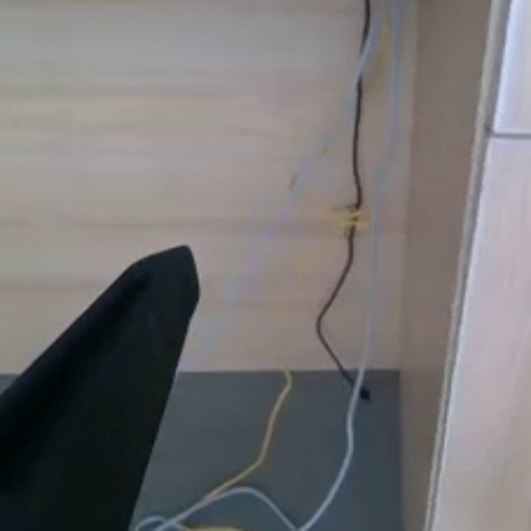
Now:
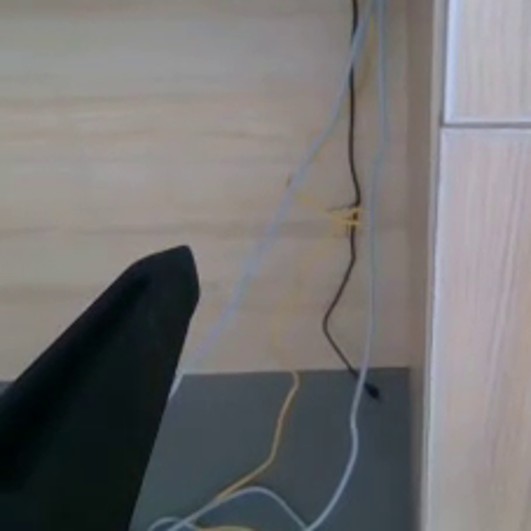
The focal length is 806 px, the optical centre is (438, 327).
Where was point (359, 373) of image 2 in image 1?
[354, 374]
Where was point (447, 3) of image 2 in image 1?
[509, 14]
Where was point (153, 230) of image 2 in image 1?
[147, 225]
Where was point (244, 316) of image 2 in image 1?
[236, 315]
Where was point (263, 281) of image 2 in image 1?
[257, 280]
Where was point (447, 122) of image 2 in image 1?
[496, 132]
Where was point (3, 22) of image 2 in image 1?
[7, 10]
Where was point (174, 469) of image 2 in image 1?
[161, 467]
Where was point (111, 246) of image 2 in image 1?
[105, 240]
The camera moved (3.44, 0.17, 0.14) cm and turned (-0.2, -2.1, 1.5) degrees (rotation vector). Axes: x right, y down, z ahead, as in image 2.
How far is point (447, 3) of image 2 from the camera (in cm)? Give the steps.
Same point in image 1: (509, 14)
Lens distortion: small
Corrected for the turn = (509, 14) rotated by (0.2, 2.1, -1.5) degrees = (531, 7)
Shift in x = 531 - 447 = 84 px
Pixels from centre = 531 - 438 = 93 px
Depth = (focal length * move right - pixels from centre * move ahead) / shift = (806 * 3.44 - 93 * 0.14) / 84 = (2772.64 - 13.02) / 84 = 2759.62 / 84 = 32.9 cm
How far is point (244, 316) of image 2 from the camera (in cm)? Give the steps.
Same point in image 1: (236, 315)
Lens distortion: small
Corrected for the turn = (236, 315) rotated by (0.2, 2.1, -1.5) degrees = (267, 317)
Shift in x = 267 - 244 = 23 px
Pixels from centre = 267 - 438 = -171 px
Depth = (focal length * move right - pixels from centre * move ahead) / shift = (806 * 3.44 - (-171) * 0.14) / 23 = (2772.64 - (-23.94)) / 23 = 2796.58 / 23 = 121.6 cm
